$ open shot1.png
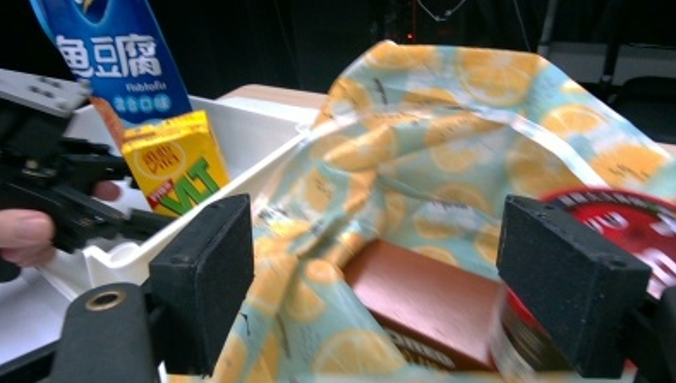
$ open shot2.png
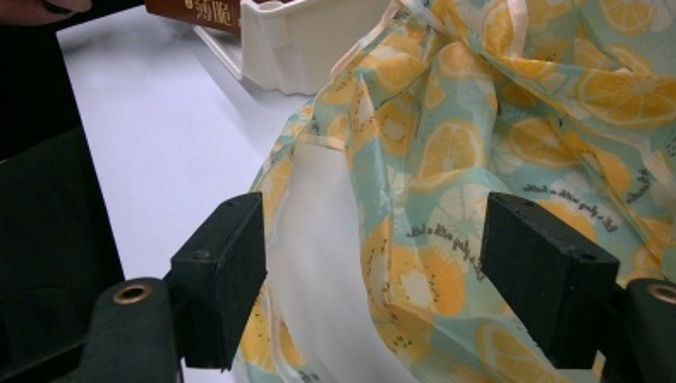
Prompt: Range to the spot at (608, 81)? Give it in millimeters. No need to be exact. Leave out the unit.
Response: 173

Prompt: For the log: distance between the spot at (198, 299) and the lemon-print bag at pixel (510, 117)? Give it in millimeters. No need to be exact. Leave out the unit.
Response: 256

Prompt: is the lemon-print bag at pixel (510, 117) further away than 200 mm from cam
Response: Yep

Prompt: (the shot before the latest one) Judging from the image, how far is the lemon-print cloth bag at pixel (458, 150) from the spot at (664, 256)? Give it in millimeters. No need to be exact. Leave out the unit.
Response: 136

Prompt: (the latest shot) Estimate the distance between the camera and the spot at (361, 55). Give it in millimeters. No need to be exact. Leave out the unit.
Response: 272

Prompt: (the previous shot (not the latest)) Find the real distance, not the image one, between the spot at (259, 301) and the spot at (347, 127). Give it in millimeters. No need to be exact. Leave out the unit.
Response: 121

